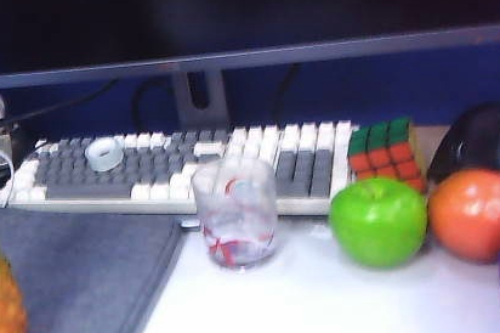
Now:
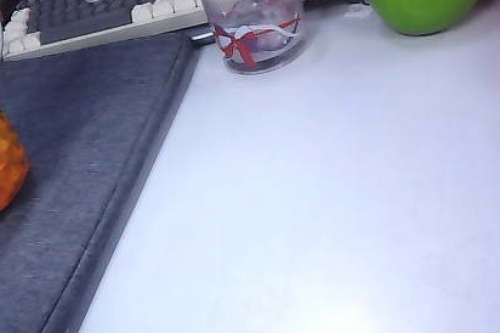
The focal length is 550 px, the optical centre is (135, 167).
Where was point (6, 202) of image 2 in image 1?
out of view
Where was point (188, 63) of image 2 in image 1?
[176, 248]
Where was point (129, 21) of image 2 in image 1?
[128, 197]
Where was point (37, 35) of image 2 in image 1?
[43, 190]
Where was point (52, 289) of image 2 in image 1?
out of view
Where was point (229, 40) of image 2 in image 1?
[215, 241]
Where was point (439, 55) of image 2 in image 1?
[384, 292]
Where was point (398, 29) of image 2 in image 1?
[354, 258]
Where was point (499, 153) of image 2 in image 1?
out of view
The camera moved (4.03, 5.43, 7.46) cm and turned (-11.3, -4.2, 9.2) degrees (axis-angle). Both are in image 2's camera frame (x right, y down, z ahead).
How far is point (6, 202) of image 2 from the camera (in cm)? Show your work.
In image 1: out of view, so can't triangulate
Estimated depth ≈ 40.0 cm
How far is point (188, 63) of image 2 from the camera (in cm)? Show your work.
In image 1: (176, 248)
Lens distortion: small
Without the rotation = (176, 248) rotated by (11.3, 4.2, -9.2) degrees = (220, 129)
Parallax in y = 129 - 63 = 66 px
Pixels from centre = 129 - 167 = -38 px
Depth = (focal length × move down - pixels from centre × move ahead) / parallax = (550 × 5.43 - (-38) × 7.46) / 66 = (2986.5 - (-283.48)) / 66 = 3269.98 / 66 = 49.5 cm
